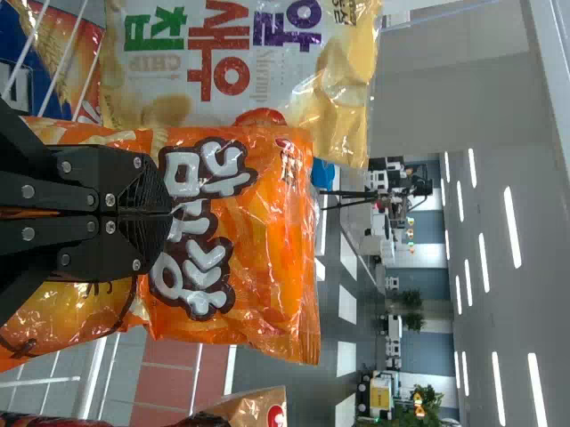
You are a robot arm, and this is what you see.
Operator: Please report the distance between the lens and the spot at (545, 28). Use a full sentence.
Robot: The z-distance from the camera to the spot at (545, 28) is 25.7 cm.
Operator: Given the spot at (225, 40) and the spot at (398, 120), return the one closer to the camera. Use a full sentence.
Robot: The spot at (225, 40) and the spot at (398, 120) differ in depth, and the closer of them is the spot at (225, 40).
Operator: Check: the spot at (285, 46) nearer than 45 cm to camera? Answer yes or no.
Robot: yes
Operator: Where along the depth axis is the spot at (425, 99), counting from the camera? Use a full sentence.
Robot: The z-distance from the camera to the spot at (425, 99) is 179.0 cm.
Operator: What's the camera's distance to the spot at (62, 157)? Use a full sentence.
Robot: Seen from the camera, the spot at (62, 157) lies at a depth of 11.3 cm.
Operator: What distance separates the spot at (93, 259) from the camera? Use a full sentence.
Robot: Relative to the camera, the spot at (93, 259) sits at a depth of 12.4 cm.
